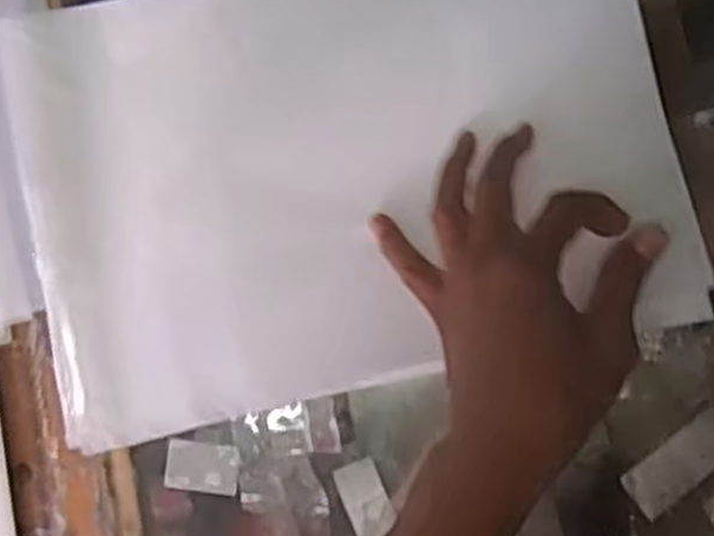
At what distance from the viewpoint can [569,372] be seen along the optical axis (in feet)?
1.322

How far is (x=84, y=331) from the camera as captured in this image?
0.528 m

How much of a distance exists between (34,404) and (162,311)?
107 mm

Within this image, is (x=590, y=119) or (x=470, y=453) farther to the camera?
(x=590, y=119)

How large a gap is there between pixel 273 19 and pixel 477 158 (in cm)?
13.8

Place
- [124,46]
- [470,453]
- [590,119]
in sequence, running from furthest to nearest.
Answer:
1. [124,46]
2. [590,119]
3. [470,453]

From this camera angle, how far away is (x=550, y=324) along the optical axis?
40.0cm

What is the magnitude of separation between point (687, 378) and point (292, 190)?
233 mm

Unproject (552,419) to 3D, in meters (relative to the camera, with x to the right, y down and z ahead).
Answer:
(0.082, 0.062, 0.392)

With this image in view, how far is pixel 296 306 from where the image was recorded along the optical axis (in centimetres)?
49.8

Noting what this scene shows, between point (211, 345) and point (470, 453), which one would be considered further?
point (211, 345)

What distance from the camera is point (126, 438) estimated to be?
52.4 cm

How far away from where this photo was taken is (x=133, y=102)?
524 millimetres

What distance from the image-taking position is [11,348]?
55.5cm

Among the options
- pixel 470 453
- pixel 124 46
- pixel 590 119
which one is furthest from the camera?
pixel 124 46

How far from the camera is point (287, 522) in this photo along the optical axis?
534 millimetres

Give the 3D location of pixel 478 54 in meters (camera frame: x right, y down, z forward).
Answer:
(0.065, -0.113, 0.475)

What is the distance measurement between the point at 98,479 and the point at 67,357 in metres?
0.073

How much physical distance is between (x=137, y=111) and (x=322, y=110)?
110 mm

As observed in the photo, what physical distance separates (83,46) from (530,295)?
1.000 feet

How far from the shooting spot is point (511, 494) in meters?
0.383

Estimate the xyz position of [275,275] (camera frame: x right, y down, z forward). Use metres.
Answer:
(-0.043, 0.003, 0.502)
